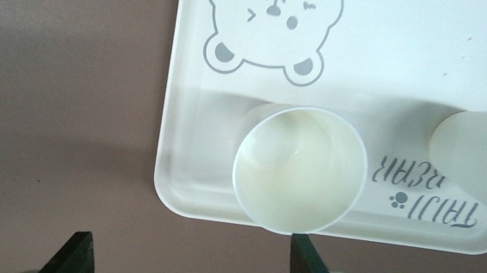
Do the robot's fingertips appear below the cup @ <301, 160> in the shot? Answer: yes
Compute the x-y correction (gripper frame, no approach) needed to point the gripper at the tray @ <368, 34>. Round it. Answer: right: 13 cm / up: 12 cm
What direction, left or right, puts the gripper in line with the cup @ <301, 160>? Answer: right
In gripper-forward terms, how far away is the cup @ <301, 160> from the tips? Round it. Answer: 11 cm
